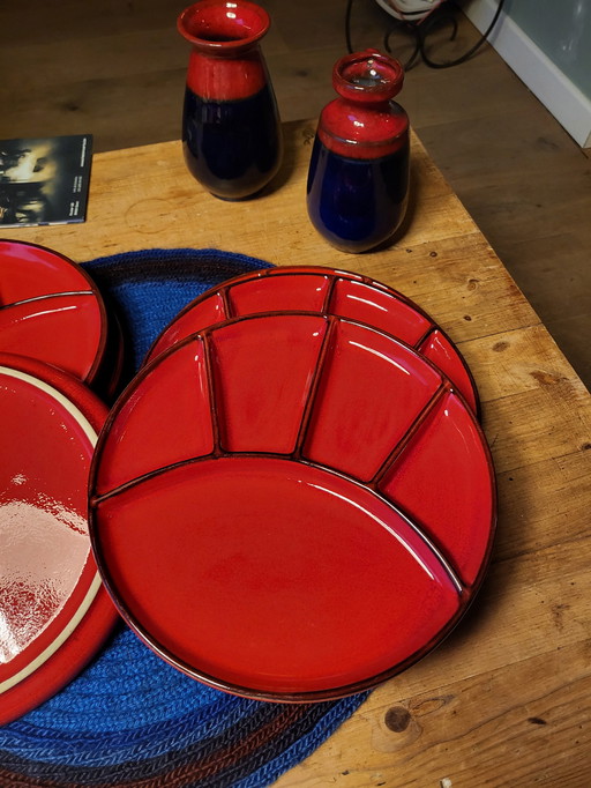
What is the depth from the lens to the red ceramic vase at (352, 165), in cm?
69.2
